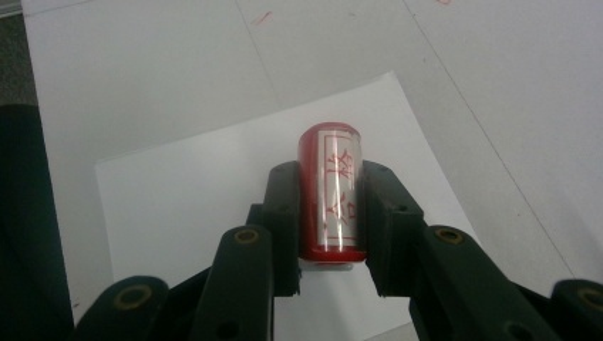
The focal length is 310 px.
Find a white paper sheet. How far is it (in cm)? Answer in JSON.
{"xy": [181, 188], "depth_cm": 13.5}
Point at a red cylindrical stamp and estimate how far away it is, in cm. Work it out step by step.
Position in the image: (332, 240)
Edge pixels: (330, 122), (332, 262)
Apparent span = √((332 − 330)² + (262 − 122)²) = 140 px
True span ≈ 4.1 cm
Distance = focal length × true span ÷ apparent span = 310 × 4.1 ÷ 140 = 9.1 cm
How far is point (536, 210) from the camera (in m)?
0.143
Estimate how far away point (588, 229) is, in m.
0.142
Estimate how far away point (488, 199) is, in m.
0.144
